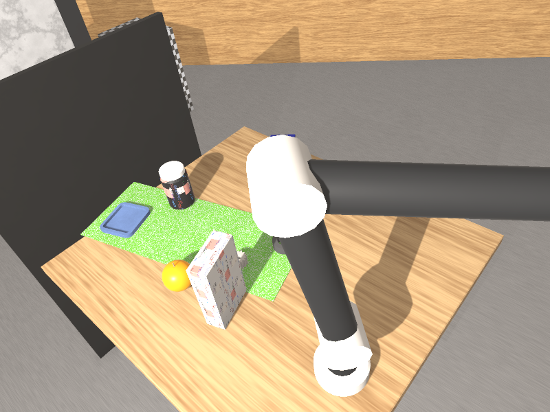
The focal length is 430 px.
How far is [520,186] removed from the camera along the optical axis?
398mm

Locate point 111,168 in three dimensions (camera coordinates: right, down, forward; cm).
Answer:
(-51.1, -11.7, 133.3)

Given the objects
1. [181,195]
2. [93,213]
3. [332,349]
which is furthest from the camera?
[93,213]

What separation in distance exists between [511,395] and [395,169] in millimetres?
1351

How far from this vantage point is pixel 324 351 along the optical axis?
611 mm

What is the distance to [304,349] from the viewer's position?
2.463 feet

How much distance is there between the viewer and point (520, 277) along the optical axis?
170.6 centimetres

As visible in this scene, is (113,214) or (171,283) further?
(113,214)

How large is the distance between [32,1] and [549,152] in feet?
8.280

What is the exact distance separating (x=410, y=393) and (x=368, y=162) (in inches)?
49.87

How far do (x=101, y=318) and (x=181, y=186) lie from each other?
333mm

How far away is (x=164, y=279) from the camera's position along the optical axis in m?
0.839

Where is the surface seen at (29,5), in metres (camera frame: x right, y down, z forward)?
(-0.992, -0.809, 1.727)

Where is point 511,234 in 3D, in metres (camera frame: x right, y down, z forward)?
(1.031, 0.125, 1.868)

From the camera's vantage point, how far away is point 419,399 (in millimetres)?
1413

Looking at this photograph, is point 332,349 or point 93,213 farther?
point 93,213

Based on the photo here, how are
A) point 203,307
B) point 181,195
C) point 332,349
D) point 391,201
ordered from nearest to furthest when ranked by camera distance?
point 391,201
point 332,349
point 203,307
point 181,195

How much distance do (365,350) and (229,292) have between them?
0.277 meters

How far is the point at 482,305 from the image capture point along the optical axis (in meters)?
1.636

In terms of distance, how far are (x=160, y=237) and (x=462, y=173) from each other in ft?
2.414

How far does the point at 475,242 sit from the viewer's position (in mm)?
882

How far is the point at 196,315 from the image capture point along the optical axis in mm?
824
